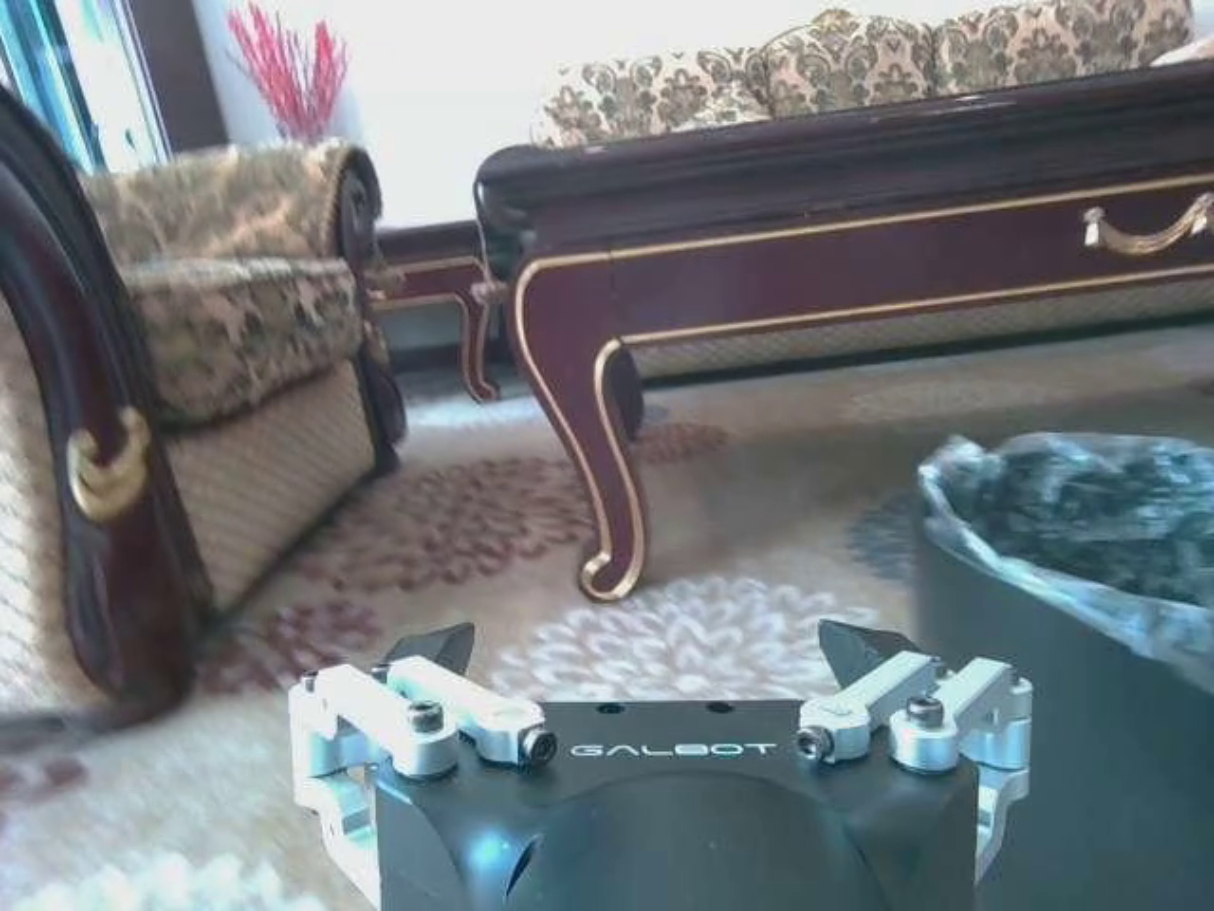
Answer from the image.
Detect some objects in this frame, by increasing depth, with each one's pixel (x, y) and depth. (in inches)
- black trash can: [1118, 815]; 13.1 in
- dark wood coffee table: [1065, 190]; 30.1 in
- floral armchair: [192, 374]; 33.7 in
- dark wood side table: [435, 264]; 79.2 in
- floral sofa: [839, 59]; 92.0 in
- pink decorative branches: [300, 80]; 99.3 in

